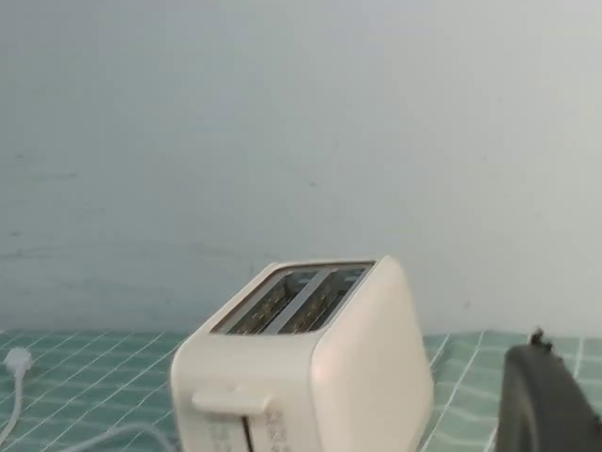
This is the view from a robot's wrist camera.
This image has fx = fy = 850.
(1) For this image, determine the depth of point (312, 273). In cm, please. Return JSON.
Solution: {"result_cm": 72.6}
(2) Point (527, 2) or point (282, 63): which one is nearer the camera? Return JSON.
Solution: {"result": "point (527, 2)"}
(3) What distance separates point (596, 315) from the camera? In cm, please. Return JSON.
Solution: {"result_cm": 88.1}
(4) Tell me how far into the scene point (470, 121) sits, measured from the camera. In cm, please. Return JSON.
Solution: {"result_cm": 86.9}
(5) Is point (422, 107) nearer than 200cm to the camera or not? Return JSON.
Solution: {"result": true}
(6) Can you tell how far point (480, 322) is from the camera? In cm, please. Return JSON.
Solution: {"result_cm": 94.0}
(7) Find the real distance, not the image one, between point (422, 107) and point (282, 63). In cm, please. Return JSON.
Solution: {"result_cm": 16.4}
